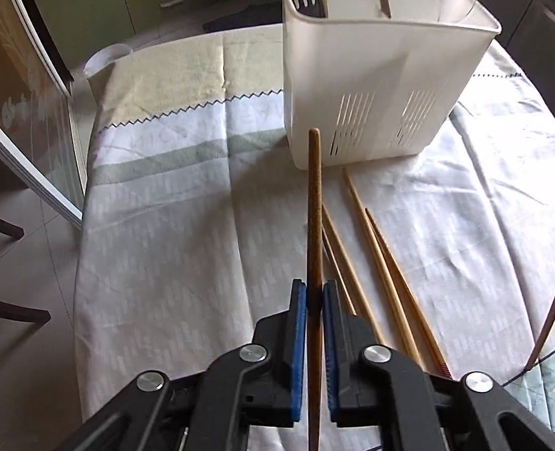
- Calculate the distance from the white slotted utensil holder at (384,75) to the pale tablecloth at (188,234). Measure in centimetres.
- That's roughly 19.5 centimetres.
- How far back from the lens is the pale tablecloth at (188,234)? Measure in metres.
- Maybe 0.269 metres.
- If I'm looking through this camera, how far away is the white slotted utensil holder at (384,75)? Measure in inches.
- It's roughly 7.3 inches from the lens.
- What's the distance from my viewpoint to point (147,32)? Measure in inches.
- 55.0 inches.
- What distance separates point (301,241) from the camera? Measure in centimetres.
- It's roughly 26.4 centimetres from the lens.
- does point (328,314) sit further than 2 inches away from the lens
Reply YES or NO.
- YES
